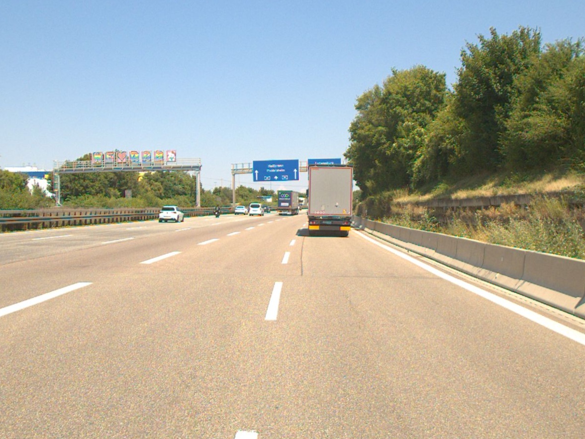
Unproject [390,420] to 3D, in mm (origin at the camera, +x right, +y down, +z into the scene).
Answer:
(735, 1440, 6087)

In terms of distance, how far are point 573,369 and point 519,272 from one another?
852 centimetres

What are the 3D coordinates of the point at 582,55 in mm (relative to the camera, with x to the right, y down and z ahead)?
(8359, -4489, 23260)

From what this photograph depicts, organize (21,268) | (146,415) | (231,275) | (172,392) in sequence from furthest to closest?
(21,268) → (231,275) → (172,392) → (146,415)

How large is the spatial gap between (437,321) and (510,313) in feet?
5.35

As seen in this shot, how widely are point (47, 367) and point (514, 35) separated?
86.7 ft

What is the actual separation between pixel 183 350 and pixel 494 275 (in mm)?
10827

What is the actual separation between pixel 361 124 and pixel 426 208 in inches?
1284

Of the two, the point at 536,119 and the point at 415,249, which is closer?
the point at 536,119

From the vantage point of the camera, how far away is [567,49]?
24.6 meters

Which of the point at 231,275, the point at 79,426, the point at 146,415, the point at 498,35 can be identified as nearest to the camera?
the point at 79,426

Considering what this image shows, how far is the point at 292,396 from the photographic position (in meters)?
6.83

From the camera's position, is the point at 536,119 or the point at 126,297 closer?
the point at 126,297

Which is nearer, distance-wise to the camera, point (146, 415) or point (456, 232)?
point (146, 415)

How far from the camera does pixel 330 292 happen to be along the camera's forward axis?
1554 cm

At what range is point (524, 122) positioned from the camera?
22.8 m

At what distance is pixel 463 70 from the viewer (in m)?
31.2

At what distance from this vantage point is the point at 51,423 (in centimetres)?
580

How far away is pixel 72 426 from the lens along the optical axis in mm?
5740

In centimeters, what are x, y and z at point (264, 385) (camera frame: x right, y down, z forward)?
(-25, 143, 727)

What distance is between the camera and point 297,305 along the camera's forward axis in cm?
1335

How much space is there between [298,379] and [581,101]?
15.5 m

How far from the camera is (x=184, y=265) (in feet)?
73.2
